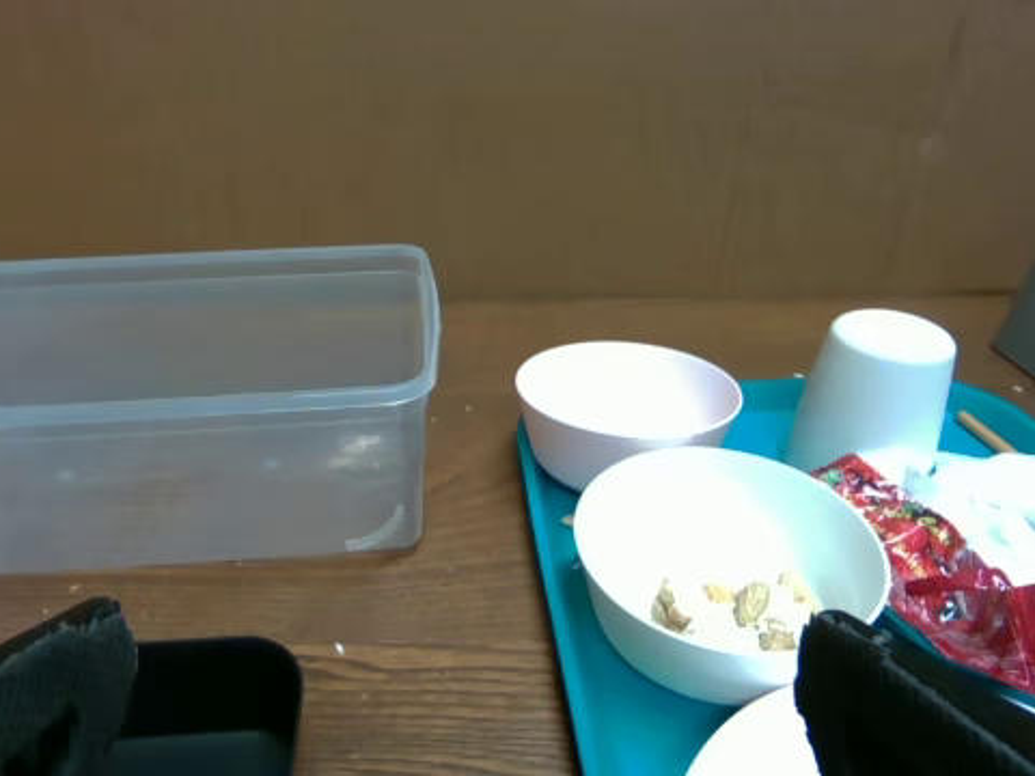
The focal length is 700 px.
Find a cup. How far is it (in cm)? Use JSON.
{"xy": [870, 410], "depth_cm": 34.8}
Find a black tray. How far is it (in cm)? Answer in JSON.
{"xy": [218, 686], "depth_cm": 25.5}
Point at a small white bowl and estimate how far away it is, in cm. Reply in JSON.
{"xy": [622, 399], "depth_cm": 42.3}
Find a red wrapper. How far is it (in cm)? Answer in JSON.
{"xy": [986, 621], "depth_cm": 26.3}
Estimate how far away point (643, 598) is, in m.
0.30
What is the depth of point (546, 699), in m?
0.27
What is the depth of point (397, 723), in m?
0.27
